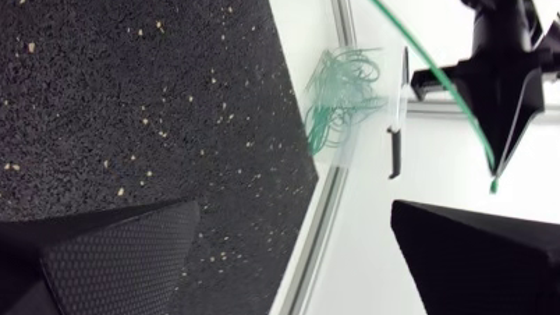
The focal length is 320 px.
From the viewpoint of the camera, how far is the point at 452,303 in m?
0.068

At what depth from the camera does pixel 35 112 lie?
5.90 inches

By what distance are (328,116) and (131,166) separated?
1.254 feet

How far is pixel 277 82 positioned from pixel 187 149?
0.680ft

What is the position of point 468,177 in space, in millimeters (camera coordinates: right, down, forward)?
(463, 60, 683)

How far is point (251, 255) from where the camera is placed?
41.4cm

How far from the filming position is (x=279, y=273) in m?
0.502

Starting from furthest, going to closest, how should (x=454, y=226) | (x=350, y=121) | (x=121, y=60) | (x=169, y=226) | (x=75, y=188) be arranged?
(x=350, y=121), (x=121, y=60), (x=75, y=188), (x=169, y=226), (x=454, y=226)

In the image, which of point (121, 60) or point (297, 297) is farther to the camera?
point (297, 297)

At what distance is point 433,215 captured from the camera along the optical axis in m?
0.080

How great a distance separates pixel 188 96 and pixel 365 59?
424mm

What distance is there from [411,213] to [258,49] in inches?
13.40

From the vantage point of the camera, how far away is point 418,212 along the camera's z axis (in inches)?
3.55

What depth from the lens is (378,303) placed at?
1.827 feet

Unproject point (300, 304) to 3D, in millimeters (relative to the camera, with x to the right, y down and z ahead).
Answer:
(35, 283, 560)

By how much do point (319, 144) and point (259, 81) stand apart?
238 mm

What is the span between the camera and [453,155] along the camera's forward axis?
29.25 inches

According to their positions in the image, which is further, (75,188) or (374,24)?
(374,24)

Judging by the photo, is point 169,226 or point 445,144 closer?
point 169,226

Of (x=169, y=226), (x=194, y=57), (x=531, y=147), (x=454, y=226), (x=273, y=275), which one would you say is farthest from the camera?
(x=531, y=147)

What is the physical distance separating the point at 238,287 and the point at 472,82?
1.159ft

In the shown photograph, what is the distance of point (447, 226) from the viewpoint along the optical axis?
0.072 meters

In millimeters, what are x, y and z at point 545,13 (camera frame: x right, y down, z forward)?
(239, -123, 187)
